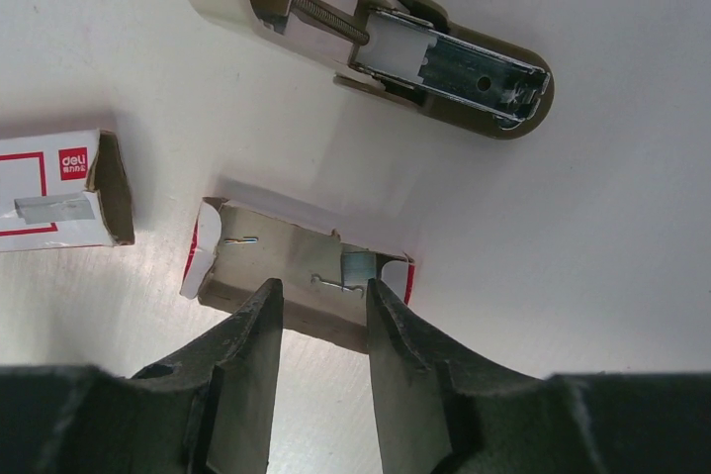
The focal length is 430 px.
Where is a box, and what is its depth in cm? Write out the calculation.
Location: (24, 193)
Edge pixels: (13, 138), (23, 250)
Size in the image = sqrt((23 - 13)**2 + (250 - 138)**2) = 112 px
Actual size ~ 3.7 cm
Distance = focal length * actual size / size in the image = 430 * 3.7 / 112 = 14.2 cm
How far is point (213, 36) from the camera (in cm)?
13.5
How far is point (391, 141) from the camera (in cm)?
14.3
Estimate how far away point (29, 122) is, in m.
0.146
